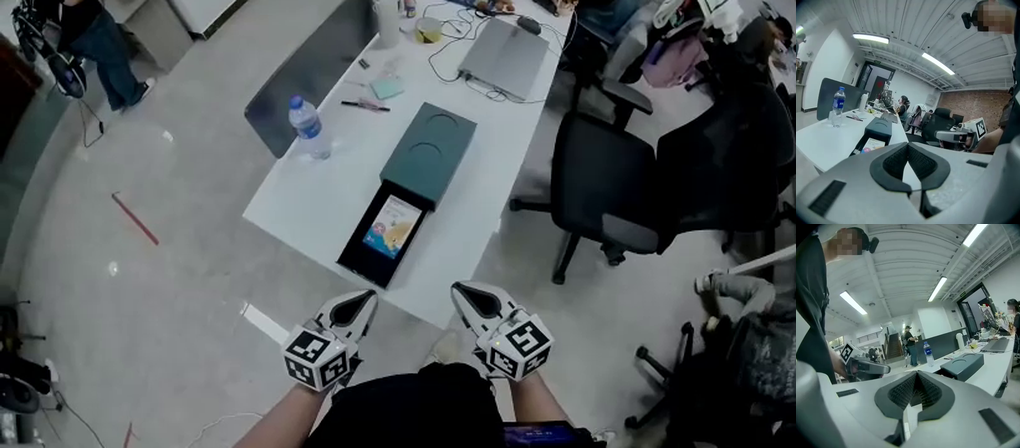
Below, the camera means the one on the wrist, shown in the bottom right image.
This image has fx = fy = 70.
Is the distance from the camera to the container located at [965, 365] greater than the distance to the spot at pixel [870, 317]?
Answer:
No.
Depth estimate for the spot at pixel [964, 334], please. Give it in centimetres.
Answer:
~68 cm.
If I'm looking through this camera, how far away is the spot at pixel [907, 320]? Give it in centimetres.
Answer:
~396 cm.
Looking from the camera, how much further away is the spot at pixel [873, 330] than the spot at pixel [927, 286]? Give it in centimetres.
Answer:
~212 cm.
